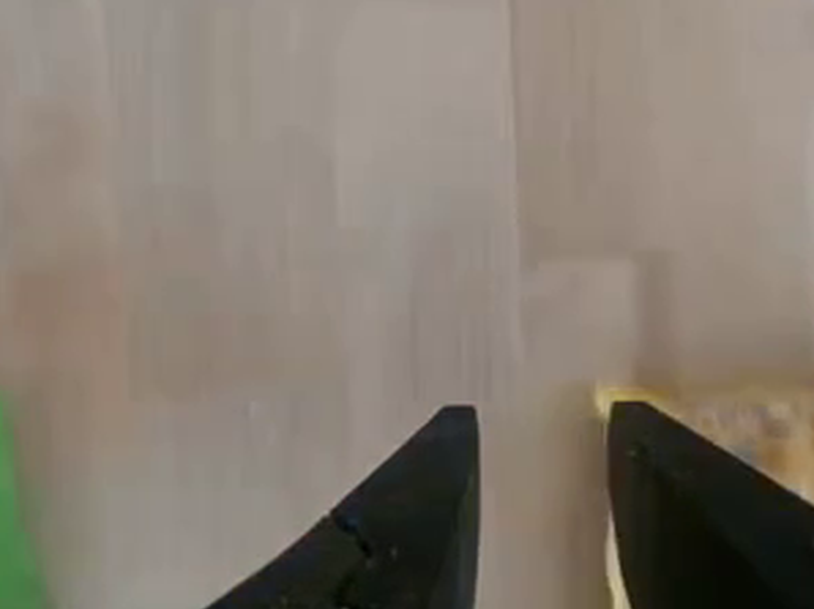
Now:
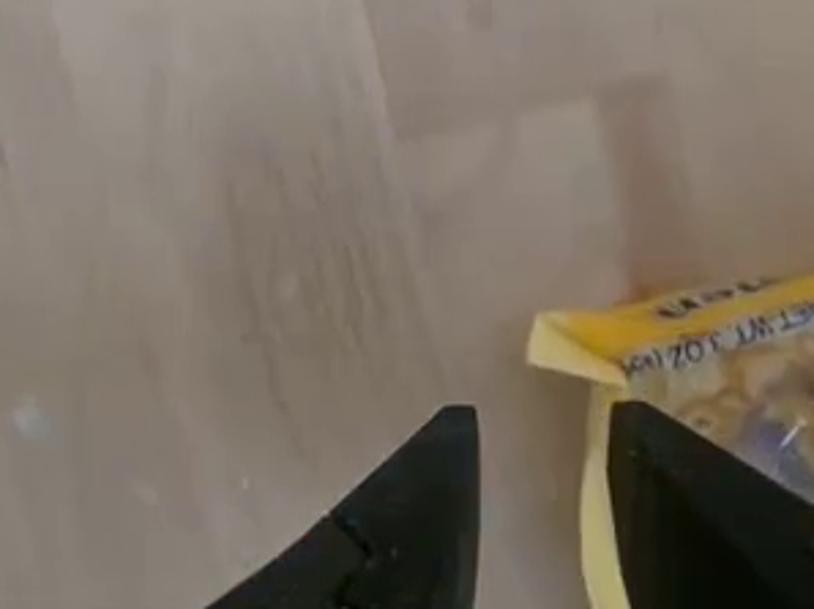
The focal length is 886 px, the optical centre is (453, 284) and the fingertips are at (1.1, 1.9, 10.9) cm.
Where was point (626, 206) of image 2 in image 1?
[641, 335]
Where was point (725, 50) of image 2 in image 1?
[709, 246]
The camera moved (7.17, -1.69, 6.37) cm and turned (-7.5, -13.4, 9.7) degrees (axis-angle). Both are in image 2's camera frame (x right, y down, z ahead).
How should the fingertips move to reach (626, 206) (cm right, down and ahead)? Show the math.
Match in image 1: (641, 335)
Lens distortion: small
Without the rotation = (641, 335) rotated by (7.5, 13.4, -9.7) degrees = (870, 164)
Disparity in x = 870 - 626 = 244 px
Pixels from centre = 870 - 453 = 417 px
Depth = (focal length * move right - pixels from centre * move ahead) / disparity = (886 * 7.17 - 417 * 6.37) / 244 = (6352.62 - 2656.29) / 244 = 3696.33 / 244 = 15.1 cm
Right of the camera = (x - centre x) * depth / focal length = (626 - 453) * 15.1 / 886 = 2.9 cm
Down from the camera = (y - centre y) * depth / focal length = (206 - 284) * 15.1 / 886 = -1.3 cm
Offset = (right, down, depth) - fingertips = (2.9, -1.3, 15.1) - (1.1, 1.9, 10.9) = (1.8, -3.2, 4.2) cm
Between the fingers? no
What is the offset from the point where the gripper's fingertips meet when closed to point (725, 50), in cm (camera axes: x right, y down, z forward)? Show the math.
Match in image 1: (709, 246)
Lens distortion: small
Without the rotation = (709, 246) rotated by (7.5, 13.4, -9.7) degrees = (939, 51)
Disparity in x = 939 - 725 = 214 px
Pixels from centre = 939 - 453 = 486 px
Depth = (focal length * move right - pixels from centre * move ahead) / disparity = (886 * 7.17 - 486 * 6.37) / 214 = (6352.62 - 3095.82) / 214 = 3256.8 / 214 = 15.2 cm
Right of the camera = (x - centre x) * depth / focal length = (725 - 453) * 15.2 / 886 = 4.7 cm
Down from the camera = (y - centre y) * depth / focal length = (50 - 284) * 15.2 / 886 = -4.0 cm
Offset = (right, down, depth) - fingertips = (4.7, -4.0, 15.2) - (1.1, 1.9, 10.9) = (3.6, -5.9, 4.3) cm
Between the fingers? no
